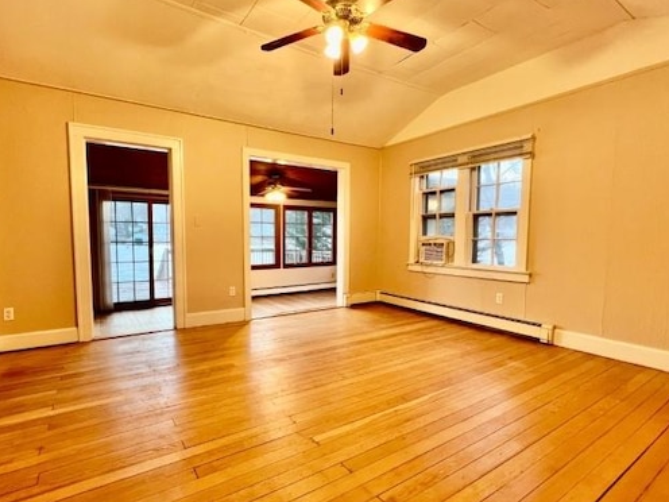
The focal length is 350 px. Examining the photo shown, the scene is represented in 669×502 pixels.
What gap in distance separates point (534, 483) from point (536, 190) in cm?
311

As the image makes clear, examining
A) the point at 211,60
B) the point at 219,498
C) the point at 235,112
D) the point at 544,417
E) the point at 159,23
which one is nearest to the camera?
the point at 219,498

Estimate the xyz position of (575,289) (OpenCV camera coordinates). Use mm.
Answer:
(2346, 389, 3651)

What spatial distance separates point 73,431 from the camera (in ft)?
6.13

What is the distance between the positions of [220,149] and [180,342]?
233 centimetres

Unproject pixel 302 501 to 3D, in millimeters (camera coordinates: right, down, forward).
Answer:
(-139, 1054, 1439)

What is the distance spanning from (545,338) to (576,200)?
55.4 inches

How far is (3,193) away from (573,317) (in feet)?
18.3

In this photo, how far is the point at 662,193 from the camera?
3.16m

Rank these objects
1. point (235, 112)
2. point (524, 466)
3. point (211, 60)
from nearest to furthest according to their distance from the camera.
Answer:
point (524, 466) → point (211, 60) → point (235, 112)

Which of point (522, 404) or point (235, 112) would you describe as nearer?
point (522, 404)

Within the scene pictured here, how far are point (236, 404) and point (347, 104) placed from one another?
12.3 ft

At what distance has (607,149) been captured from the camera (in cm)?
347

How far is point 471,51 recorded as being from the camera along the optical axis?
12.3ft

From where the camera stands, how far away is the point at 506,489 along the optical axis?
5.18ft

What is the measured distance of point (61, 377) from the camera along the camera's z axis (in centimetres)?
258

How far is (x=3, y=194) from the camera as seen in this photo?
307 cm

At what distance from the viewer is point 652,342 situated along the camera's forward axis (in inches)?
125

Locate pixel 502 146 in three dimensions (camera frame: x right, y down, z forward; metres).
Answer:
(1.87, -1.17, 4.19)

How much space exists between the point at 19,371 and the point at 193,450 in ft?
6.62

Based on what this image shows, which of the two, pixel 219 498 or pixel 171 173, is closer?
pixel 219 498

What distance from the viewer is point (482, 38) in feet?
11.5

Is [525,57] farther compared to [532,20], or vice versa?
[525,57]
